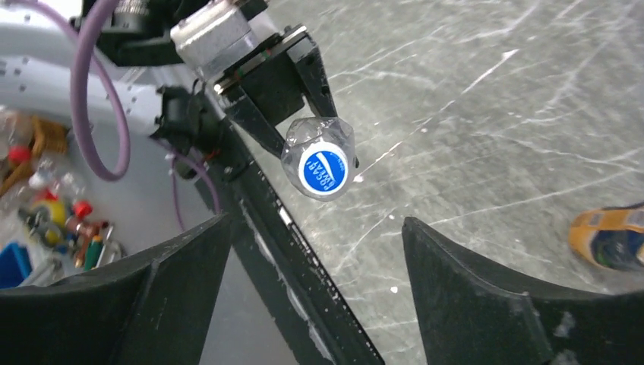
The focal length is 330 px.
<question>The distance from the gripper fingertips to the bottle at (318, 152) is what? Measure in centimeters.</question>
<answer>5.6</answer>
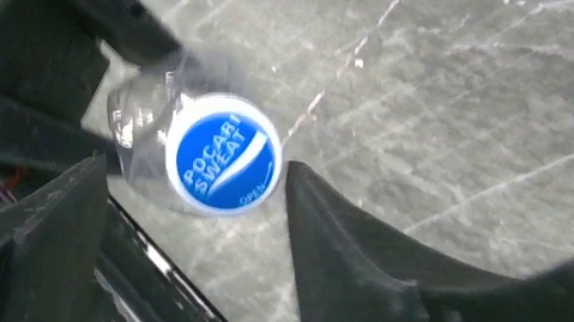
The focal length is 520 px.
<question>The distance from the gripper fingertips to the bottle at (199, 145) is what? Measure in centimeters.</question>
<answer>2.3</answer>
